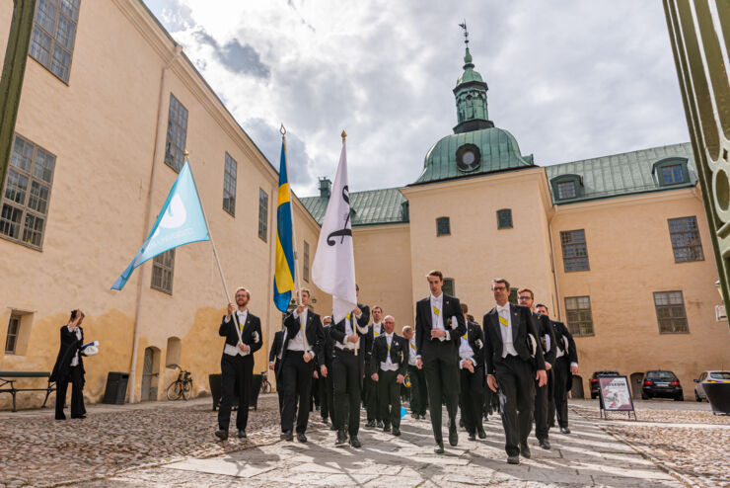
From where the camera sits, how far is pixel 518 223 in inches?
1037

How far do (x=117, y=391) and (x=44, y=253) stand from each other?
3.95 meters

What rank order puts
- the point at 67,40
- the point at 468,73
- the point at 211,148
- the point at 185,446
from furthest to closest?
the point at 468,73 > the point at 211,148 > the point at 67,40 > the point at 185,446

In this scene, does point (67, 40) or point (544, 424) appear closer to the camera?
point (544, 424)

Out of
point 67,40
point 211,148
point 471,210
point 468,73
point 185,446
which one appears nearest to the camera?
point 185,446

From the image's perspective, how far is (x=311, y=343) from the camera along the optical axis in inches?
290

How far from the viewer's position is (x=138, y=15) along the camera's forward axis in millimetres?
14570

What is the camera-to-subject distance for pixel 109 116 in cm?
1319

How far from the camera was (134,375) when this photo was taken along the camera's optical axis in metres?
13.3

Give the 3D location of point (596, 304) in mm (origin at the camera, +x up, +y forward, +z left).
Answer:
(-3424, 27219, -13057)

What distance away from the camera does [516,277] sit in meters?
25.7

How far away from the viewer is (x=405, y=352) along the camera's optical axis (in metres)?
10.3

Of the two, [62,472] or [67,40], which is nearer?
[62,472]

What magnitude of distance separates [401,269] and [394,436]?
2382 cm

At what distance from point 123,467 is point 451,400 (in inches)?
148

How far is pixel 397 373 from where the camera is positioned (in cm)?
858

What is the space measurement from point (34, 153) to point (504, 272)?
70.8ft

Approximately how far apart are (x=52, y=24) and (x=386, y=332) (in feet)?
35.2

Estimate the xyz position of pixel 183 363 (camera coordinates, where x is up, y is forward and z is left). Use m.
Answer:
(-3.94, 16.00, 6.01)

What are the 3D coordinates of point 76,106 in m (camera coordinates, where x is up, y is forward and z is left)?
(3.43, 12.01, 7.18)

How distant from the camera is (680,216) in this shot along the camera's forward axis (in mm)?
27062

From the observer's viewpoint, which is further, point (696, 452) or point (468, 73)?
point (468, 73)

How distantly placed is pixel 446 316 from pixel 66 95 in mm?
10877
